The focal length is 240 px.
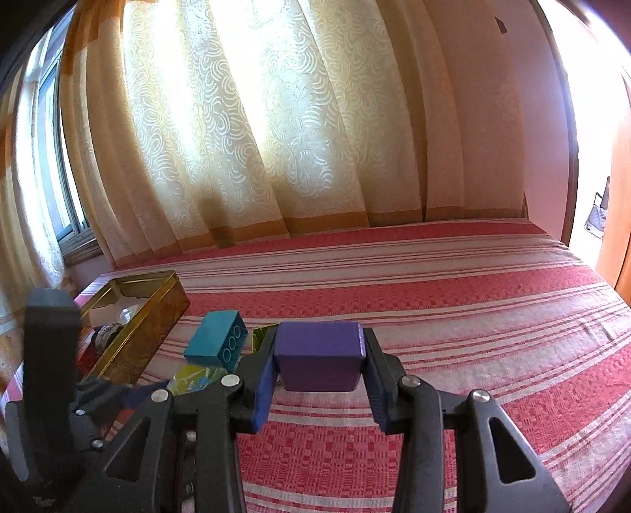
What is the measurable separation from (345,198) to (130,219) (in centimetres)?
50.5

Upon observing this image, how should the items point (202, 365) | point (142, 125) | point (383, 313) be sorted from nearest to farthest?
point (202, 365), point (383, 313), point (142, 125)

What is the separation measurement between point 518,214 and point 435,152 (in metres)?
0.255

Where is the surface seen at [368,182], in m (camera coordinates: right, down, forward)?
(0.087, -0.157, 0.403)

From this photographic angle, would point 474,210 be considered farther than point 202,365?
Yes

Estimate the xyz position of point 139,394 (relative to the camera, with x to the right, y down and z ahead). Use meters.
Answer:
(-0.138, 0.094, 0.130)

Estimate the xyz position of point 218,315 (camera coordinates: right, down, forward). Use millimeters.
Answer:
(-103, 44, 230)

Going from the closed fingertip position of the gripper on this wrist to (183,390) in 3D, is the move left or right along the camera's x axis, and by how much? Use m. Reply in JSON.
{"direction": "left", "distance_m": 0.107}

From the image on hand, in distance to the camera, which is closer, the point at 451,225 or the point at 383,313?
the point at 383,313

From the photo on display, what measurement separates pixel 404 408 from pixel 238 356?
187 mm

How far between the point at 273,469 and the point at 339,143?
0.416 metres

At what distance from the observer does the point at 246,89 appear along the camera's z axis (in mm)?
320

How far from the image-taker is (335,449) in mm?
129

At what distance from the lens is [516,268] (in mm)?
251

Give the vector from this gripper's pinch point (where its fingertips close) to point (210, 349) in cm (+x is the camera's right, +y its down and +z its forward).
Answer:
(-9.6, 3.1, 5.9)

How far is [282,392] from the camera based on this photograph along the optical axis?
0.580 feet

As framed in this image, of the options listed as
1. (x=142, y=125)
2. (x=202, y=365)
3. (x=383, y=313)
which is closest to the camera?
(x=202, y=365)

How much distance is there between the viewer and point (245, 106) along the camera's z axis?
33.4 centimetres

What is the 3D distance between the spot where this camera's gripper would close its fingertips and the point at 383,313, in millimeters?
128

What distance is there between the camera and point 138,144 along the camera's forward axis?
35.1cm

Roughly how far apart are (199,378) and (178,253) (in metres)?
0.434

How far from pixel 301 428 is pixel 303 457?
24 mm

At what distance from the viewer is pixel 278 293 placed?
1.000 feet

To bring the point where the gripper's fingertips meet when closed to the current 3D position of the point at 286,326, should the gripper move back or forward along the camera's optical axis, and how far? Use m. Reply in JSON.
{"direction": "back", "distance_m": 0.024}

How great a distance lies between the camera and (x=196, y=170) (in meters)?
0.427

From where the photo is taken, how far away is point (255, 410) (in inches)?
2.60

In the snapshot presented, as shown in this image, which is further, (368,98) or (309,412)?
(368,98)
